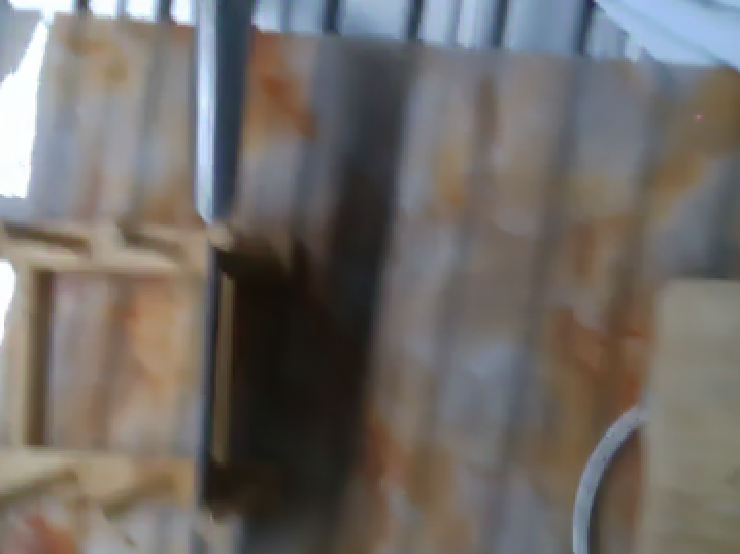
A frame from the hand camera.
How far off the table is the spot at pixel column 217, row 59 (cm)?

It's 10 centimeters up.

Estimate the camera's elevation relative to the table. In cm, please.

It's 45 centimeters up.

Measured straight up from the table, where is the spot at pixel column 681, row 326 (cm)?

It's 2 centimeters up.

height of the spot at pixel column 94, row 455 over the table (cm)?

It's 0 centimeters up.

